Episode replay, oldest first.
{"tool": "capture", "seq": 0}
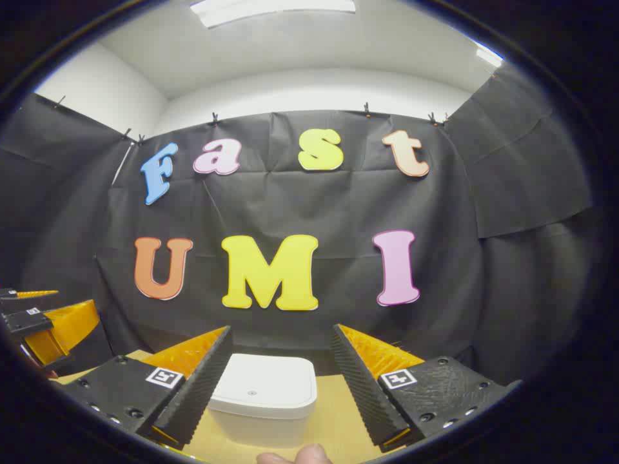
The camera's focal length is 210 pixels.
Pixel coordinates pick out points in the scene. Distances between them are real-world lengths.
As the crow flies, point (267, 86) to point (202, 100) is 55.2 cm.
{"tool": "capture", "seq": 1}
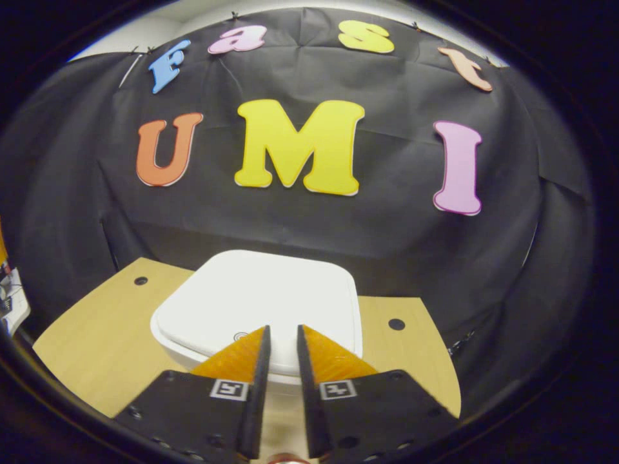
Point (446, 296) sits 57.8 cm from the camera.
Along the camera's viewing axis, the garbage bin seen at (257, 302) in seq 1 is 18.4 cm out.
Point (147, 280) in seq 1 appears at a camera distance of 51.6 cm.
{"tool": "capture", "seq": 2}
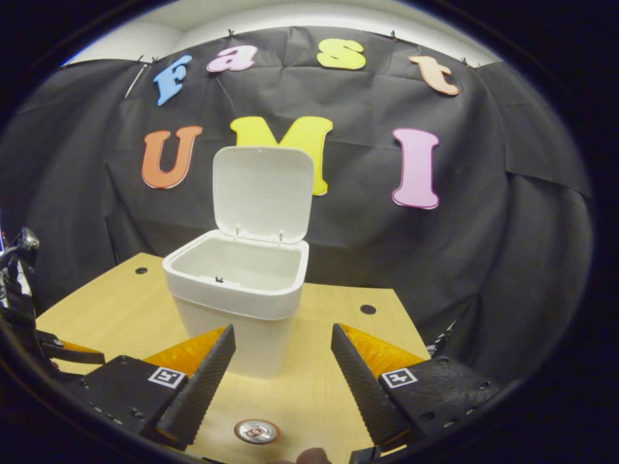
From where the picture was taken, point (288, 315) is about 23.5 cm away.
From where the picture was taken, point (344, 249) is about 67.1 cm away.
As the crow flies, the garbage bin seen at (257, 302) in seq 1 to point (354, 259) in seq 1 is 42.8 cm.
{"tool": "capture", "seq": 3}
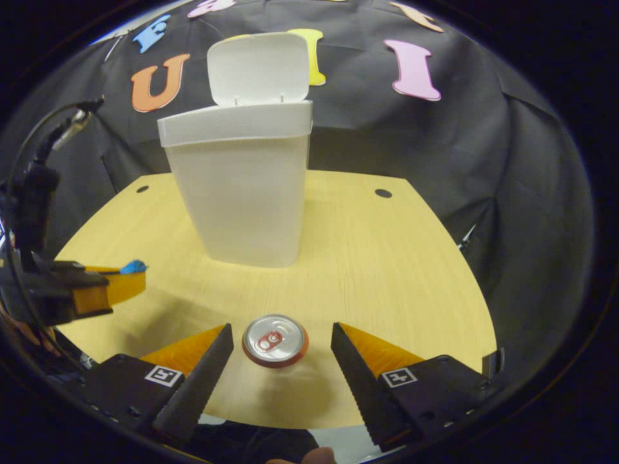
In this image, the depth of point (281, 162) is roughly 21.8 cm.
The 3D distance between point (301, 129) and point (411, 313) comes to 33.4 cm.
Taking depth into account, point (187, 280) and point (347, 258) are 29.2 cm apart.
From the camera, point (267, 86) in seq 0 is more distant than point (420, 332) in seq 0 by 56.9 cm.
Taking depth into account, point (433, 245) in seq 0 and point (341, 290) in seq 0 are 41.1 cm apart.
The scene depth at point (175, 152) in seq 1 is 52.1 cm.
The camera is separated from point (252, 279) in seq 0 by 67.6 cm.
